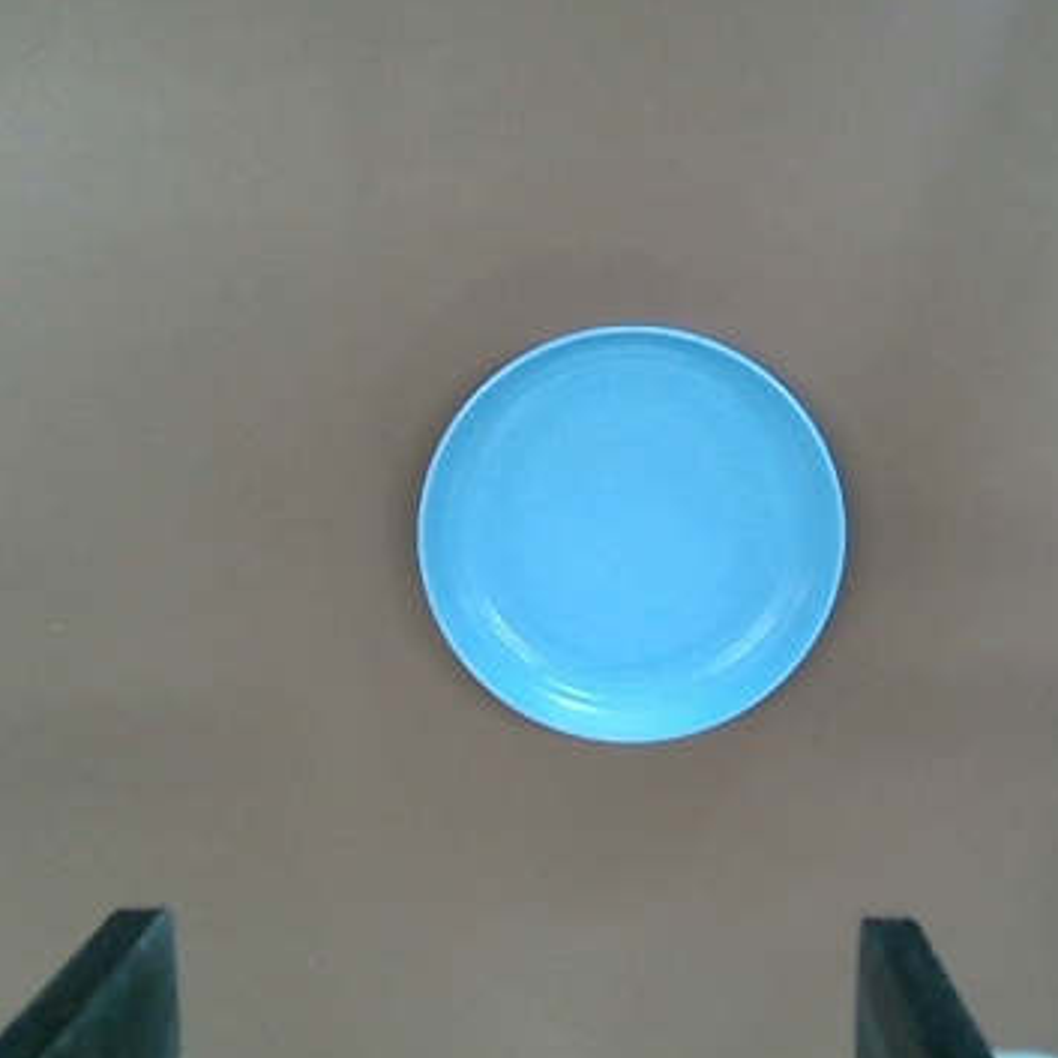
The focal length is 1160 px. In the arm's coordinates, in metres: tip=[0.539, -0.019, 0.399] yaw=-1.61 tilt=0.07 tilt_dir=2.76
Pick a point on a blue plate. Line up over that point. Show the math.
Blue plate: pixel (633, 496)
Going straight down, the gripper lands at: (592, 498)
Gap right in the picture ≈ 0.020 m
Gap up in the picture ≈ 0.001 m
Picture right, in the arm's axes = (cos(yaw), sin(yaw)) = (cos(-1.61), sin(-1.61)) = (-0.039, -0.999)
Picture up, in the arm's axes = (-sin(yaw), cos(yaw)) = (0.999, -0.039)
Move = gap right × picture right + gap up × picture up = 0.020 × (-0.039, -0.999) + 0.001 × (0.999, -0.039) = (0.000, -0.020) m
Target = tip + move = (0.539, -0.019) + (0.000, -0.020) = (0.539, -0.039) m
Distance to move = √(0.000² + (-0.020)²) = 0.02000 m
Already lined up (within 0.02 m)? 0.02000 ≥ 0.02, so no
